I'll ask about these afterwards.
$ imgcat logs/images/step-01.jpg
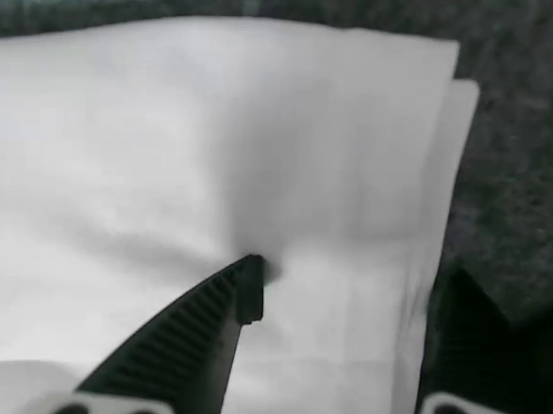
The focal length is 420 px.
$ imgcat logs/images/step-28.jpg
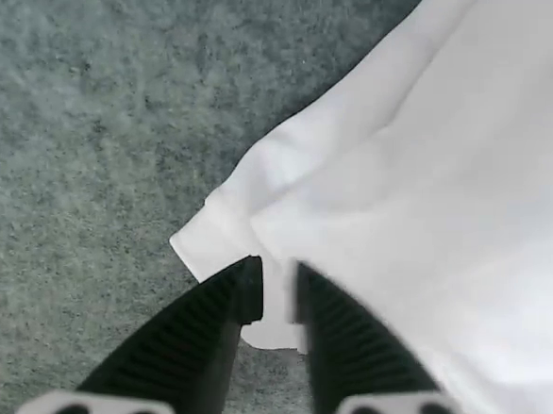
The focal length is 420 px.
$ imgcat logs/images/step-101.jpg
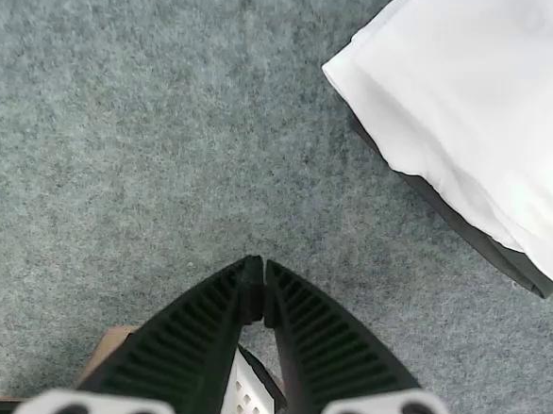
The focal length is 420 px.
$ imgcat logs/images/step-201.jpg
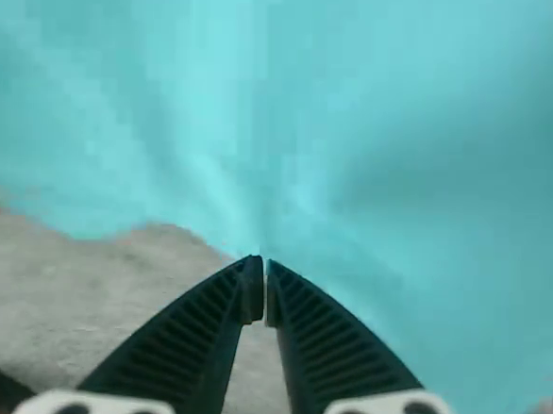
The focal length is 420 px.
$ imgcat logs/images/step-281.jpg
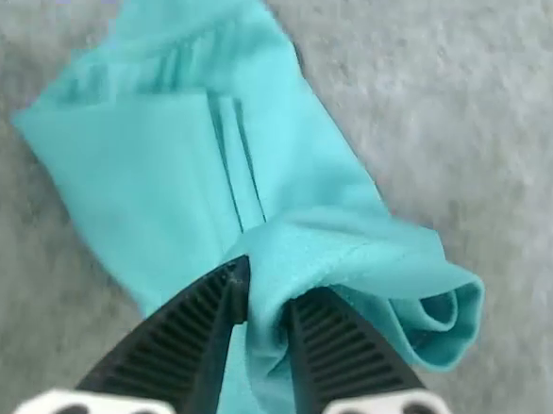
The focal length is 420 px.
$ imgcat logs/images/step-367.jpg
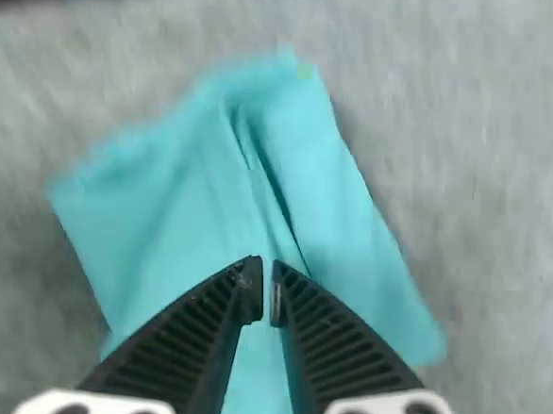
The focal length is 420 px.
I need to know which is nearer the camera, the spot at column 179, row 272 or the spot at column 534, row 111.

spot at column 179, row 272

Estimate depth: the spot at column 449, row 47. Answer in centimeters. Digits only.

22.2

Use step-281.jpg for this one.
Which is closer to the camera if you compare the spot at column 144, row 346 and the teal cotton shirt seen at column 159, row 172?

spot at column 144, row 346

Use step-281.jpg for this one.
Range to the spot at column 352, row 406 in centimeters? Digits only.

7.2

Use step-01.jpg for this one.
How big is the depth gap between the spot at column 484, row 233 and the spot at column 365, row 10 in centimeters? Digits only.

2.5

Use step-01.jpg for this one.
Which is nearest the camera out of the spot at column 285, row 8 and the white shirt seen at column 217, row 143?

spot at column 285, row 8

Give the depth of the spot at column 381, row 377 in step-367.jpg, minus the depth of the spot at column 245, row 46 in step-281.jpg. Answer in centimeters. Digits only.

-11.3

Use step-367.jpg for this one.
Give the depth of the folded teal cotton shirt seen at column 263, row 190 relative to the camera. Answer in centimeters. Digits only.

20.1

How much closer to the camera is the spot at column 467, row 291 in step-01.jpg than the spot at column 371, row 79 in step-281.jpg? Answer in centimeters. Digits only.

11.1

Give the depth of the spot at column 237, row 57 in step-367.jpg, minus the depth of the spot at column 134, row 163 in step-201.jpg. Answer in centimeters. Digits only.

3.6

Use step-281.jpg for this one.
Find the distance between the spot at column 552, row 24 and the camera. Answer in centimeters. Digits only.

22.6

